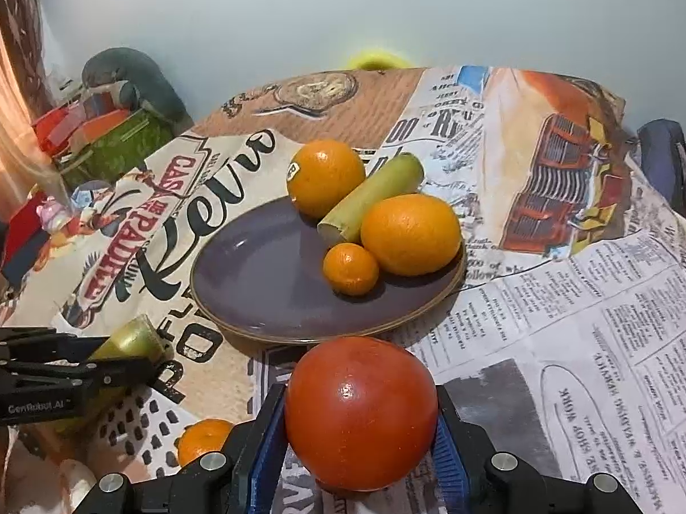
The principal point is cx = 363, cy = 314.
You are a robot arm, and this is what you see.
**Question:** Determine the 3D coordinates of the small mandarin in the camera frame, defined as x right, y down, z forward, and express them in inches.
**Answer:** (-0.1, -0.9, 8.1)

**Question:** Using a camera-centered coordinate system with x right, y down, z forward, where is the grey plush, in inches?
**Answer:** (-33.8, -37.6, 43.8)

